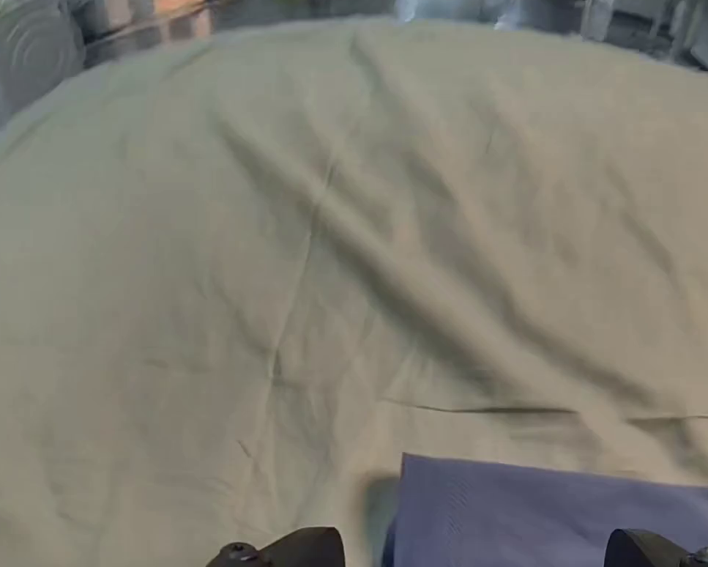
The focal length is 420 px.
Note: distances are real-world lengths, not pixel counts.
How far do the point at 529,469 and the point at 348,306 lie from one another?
0.101m

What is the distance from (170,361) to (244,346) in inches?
1.39

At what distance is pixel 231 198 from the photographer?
257 mm

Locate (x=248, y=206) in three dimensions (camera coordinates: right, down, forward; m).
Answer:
(-0.064, -0.046, 0.248)

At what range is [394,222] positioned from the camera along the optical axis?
221mm

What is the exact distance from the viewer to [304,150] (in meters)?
0.291

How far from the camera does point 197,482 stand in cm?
13.4

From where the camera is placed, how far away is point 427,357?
158 millimetres

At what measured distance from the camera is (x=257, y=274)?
8.03 inches

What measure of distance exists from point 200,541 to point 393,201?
0.190m

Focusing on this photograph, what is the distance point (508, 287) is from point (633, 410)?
78 mm

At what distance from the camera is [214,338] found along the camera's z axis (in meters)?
0.179

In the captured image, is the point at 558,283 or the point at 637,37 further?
the point at 637,37

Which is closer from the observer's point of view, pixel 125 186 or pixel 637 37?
pixel 125 186

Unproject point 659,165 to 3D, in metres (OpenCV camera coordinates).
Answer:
(0.232, -0.105, 0.263)

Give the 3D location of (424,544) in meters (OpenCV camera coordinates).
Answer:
(0.017, 0.076, 0.104)

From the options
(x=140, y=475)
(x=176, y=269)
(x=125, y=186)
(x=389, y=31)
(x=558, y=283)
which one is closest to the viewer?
(x=140, y=475)

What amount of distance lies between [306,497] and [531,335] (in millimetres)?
109

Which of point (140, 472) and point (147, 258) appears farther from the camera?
point (147, 258)

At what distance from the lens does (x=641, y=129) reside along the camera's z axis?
0.312 m

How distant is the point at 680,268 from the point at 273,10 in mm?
4800

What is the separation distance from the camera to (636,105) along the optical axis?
14.18 inches

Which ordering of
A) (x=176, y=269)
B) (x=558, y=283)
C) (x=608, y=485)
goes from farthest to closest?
(x=176, y=269)
(x=558, y=283)
(x=608, y=485)
